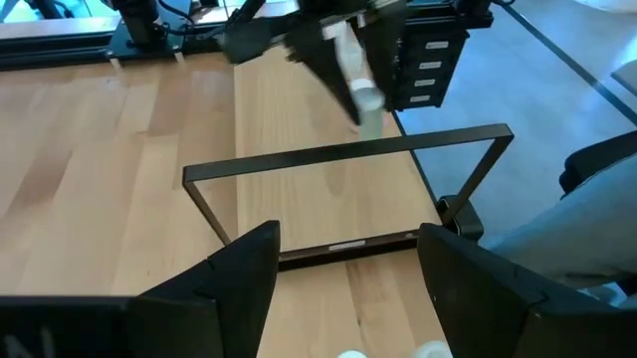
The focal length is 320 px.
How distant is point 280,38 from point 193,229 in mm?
238

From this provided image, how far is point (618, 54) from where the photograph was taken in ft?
7.210

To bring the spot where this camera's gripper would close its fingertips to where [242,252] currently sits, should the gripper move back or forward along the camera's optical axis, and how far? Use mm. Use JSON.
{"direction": "back", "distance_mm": 30}

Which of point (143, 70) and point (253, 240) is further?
point (143, 70)

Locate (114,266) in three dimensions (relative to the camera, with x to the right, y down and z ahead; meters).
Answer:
(-0.219, 0.089, 0.338)

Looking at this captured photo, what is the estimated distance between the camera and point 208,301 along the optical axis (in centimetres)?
5.7

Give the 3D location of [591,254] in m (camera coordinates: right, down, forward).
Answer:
(0.512, 0.137, 0.603)

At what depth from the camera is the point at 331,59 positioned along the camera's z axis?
0.785 feet

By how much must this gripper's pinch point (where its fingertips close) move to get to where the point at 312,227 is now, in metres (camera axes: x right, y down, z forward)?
(-0.019, 0.025, 0.206)

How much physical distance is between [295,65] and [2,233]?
0.419 meters

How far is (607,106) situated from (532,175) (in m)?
0.831

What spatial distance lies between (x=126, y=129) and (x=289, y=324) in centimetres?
36.7

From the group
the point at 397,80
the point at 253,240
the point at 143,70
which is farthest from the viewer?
the point at 397,80

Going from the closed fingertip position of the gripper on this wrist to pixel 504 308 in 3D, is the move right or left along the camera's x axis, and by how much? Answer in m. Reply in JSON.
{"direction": "right", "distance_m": 0.026}

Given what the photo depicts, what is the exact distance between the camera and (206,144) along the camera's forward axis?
0.447 m

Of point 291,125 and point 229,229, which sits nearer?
point 229,229

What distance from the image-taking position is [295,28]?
22.7 centimetres

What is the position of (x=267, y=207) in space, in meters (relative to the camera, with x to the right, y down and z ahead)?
(-0.055, 0.026, 0.329)

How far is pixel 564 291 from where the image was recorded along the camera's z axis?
0.060m

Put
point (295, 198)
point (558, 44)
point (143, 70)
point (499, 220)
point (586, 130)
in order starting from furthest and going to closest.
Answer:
point (558, 44) > point (586, 130) > point (499, 220) > point (143, 70) > point (295, 198)

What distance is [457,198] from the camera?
0.283 m

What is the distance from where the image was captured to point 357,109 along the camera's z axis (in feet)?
0.878

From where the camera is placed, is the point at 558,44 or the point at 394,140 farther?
the point at 558,44

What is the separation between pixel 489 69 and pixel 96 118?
2214mm

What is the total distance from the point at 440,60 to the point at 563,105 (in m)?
1.633

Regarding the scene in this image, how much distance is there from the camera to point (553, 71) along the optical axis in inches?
80.64

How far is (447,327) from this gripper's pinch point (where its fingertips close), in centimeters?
3.9
